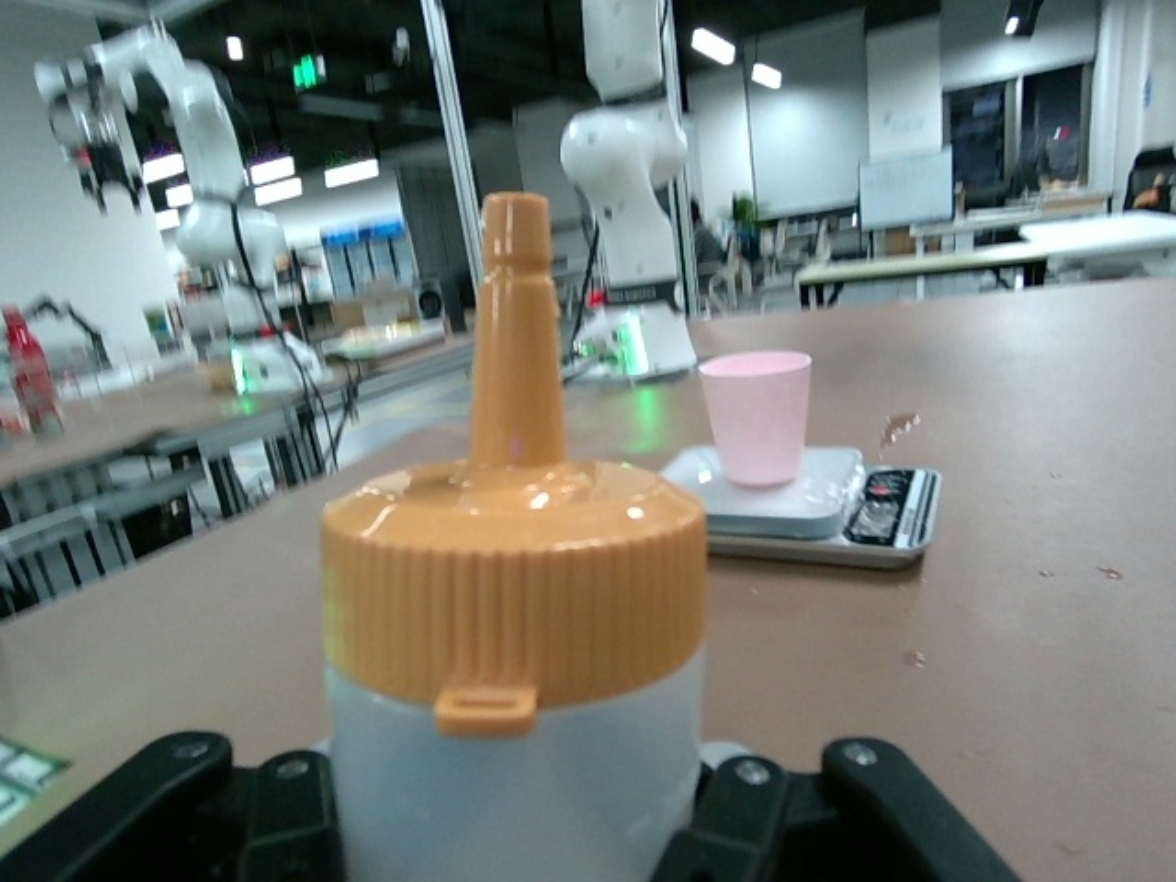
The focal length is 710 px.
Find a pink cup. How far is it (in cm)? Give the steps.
Pixel: (754, 390)
Edge pixels: (710, 418), (805, 418)
Apparent size = 805 - 710 = 95 px
Actual size ~ 6.5 cm
Distance from the camera = focal length * actual size / apparent size = 710 * 6.5 / 95 = 48.6 cm
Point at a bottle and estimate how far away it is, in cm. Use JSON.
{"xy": [517, 588], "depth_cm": 7.9}
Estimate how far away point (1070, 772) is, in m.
0.27
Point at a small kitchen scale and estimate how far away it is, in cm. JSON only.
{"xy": [851, 513], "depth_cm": 47.7}
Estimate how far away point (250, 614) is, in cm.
50.5
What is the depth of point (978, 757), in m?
0.28
